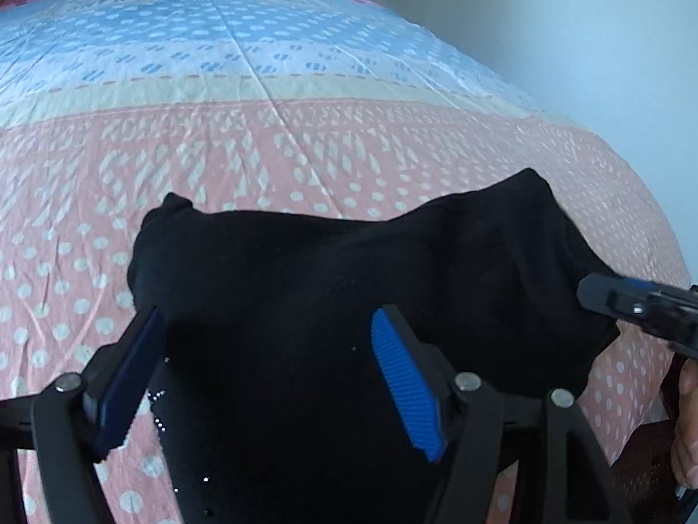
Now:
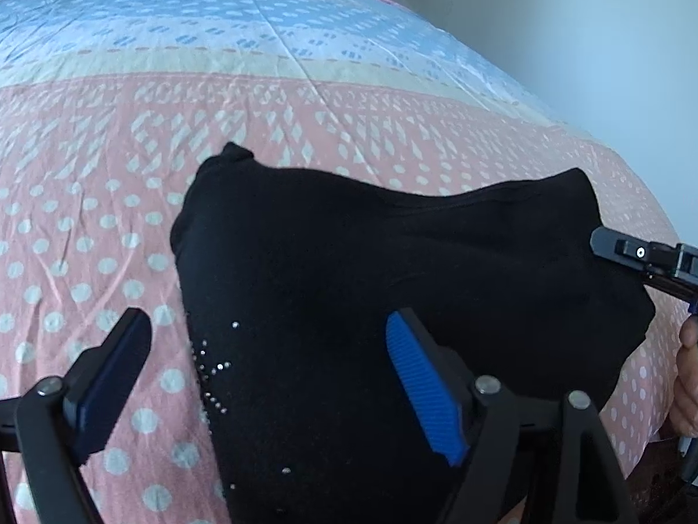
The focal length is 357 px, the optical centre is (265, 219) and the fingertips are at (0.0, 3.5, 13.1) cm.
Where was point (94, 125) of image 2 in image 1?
[66, 169]
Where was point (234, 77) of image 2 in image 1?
[196, 106]
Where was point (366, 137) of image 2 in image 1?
[323, 156]
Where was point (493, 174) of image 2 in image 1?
[455, 180]
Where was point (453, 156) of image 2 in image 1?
[413, 166]
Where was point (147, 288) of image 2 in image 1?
[116, 324]
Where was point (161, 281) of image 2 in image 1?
[127, 318]
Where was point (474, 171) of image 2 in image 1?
[435, 179]
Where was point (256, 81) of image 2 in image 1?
[218, 108]
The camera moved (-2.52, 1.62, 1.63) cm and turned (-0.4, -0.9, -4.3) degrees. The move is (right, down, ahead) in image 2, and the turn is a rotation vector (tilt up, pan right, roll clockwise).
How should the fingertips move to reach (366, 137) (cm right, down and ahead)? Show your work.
In image 1: (323, 156)
Lens distortion: too large to triangulate
Depth ≈ 28.0 cm
Right of the camera ≈ 8.3 cm
Down from the camera ≈ -6.8 cm
From the fingertips = (right, down, depth) − fingertips = (8.3, -6.8, 28.0) − (0.0, 3.5, 13.1) = (8.3, -10.3, 14.9) cm
Between the fingers? no
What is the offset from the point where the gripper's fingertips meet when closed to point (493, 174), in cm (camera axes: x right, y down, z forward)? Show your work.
In image 1: (455, 180)
Lens distortion: too large to triangulate
Depth ≈ 27.1 cm
Right of the camera ≈ 20.5 cm
Down from the camera ≈ -4.1 cm
From the fingertips = (right, down, depth) − fingertips = (20.5, -4.1, 27.1) − (0.0, 3.5, 13.1) = (20.5, -7.6, 14.0) cm
Between the fingers? no
